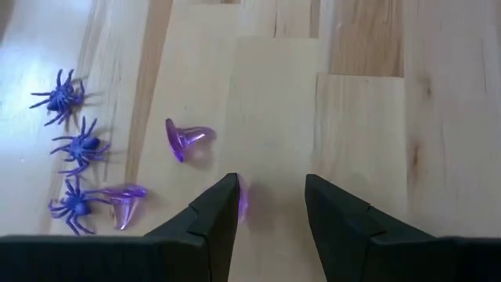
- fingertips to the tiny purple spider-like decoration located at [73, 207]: 10.8 centimetres.
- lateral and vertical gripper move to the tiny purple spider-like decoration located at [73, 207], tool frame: Left 10.4 centimetres, then down 2.2 centimetres.
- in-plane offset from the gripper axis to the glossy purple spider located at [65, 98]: Left 12.1 centimetres, then up 2.9 centimetres.
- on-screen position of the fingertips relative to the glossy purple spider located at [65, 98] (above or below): Below.
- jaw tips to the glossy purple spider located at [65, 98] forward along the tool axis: 5.2 centimetres.
